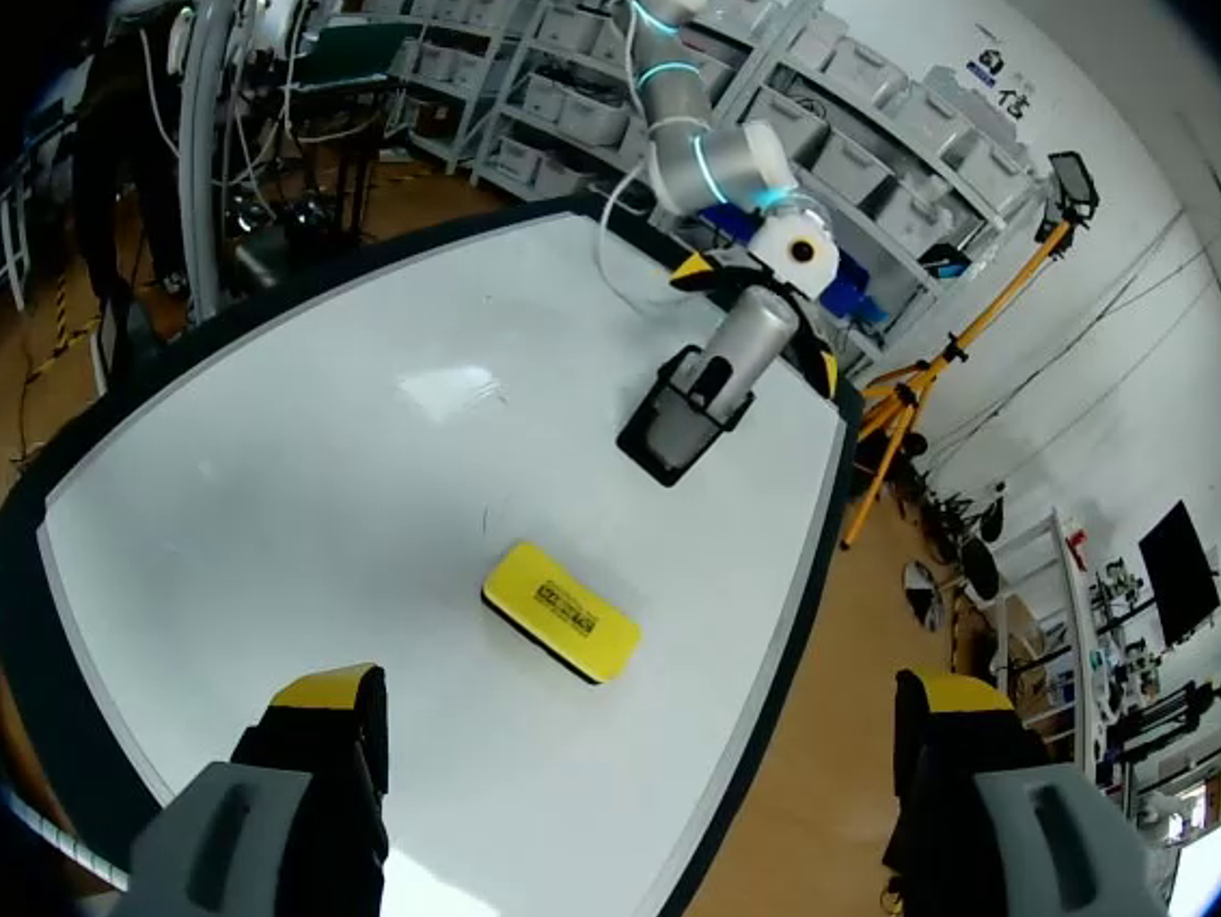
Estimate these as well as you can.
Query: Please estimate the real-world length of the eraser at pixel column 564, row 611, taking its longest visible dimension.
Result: 11.1 centimetres
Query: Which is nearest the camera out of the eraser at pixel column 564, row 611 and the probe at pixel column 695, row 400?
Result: The eraser
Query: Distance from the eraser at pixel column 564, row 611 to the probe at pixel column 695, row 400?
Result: 20.0 centimetres
